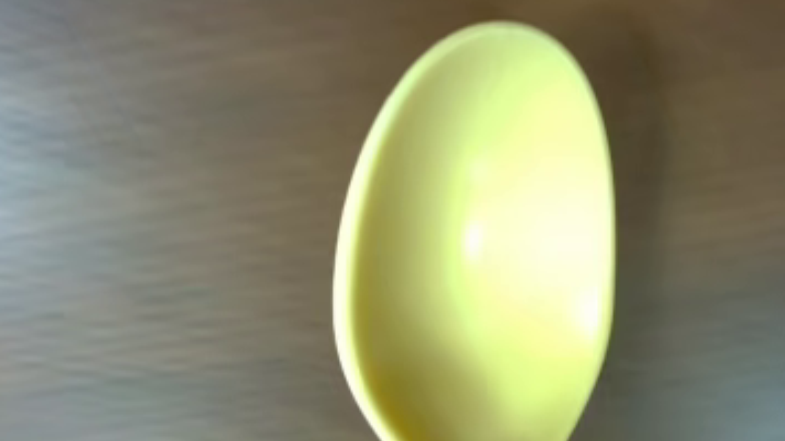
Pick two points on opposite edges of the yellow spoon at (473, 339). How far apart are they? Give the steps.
Physical size ≈ 3.2 cm
Opposite edges: (338, 339), (605, 339)
Size in pixels = 605 − 338 = 267 px
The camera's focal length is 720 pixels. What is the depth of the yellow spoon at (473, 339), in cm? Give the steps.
Depth = focal length × physical size ÷ size in pixels = 720 × 3.2 ÷ 267 = 8.6 cm
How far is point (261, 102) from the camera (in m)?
0.094
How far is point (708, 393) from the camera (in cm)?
10.5
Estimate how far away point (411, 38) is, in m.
0.092
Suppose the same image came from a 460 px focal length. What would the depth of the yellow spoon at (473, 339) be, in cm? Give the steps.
Depth = focal length × physical size ÷ size in pixels = 460 × 3.2 ÷ 267 = 5.5 cm
